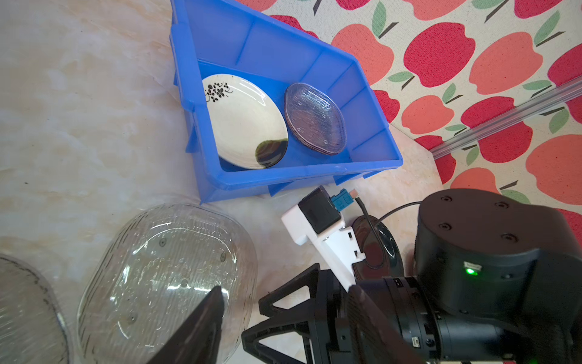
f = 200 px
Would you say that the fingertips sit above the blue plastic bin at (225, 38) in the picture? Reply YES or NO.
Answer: NO
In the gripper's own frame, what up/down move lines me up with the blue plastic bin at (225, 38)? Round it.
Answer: up 13 cm
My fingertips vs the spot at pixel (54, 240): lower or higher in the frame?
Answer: lower
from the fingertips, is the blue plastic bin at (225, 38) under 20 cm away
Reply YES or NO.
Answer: NO
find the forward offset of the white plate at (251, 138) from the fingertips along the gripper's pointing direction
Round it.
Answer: 25 cm
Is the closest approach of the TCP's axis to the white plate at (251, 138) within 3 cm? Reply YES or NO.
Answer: NO
